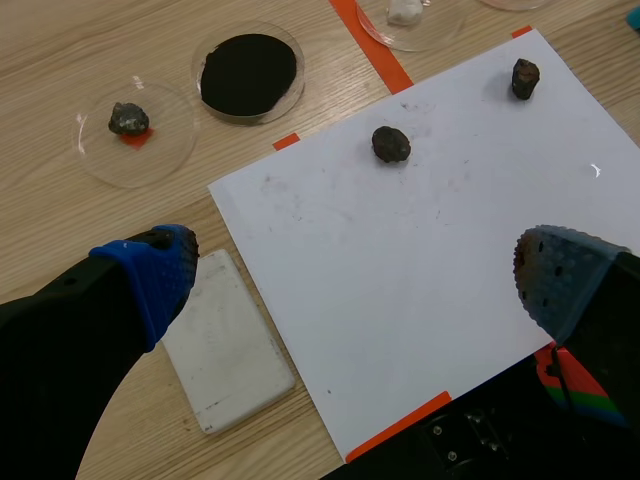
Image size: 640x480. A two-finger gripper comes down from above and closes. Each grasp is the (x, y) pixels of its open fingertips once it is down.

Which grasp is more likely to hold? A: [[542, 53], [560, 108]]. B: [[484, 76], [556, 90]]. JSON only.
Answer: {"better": "B", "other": "misses"}

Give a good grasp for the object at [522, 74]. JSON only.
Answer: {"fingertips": [[494, 80], [545, 86]]}

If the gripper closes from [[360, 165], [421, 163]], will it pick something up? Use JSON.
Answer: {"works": false, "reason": "slips"}

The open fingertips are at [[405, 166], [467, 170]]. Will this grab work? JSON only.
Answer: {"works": false, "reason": "misses"}

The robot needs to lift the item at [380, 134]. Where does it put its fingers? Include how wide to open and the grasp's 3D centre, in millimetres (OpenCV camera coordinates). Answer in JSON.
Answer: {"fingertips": [[389, 174], [392, 122]], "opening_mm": 44, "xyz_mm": [50, -74, 291]}

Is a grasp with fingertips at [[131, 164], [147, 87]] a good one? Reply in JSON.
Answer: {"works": true}

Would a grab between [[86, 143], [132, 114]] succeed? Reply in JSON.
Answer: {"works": false, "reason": "finger_hits_object"}

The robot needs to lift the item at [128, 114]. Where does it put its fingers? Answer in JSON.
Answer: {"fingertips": [[104, 144], [158, 107]]}

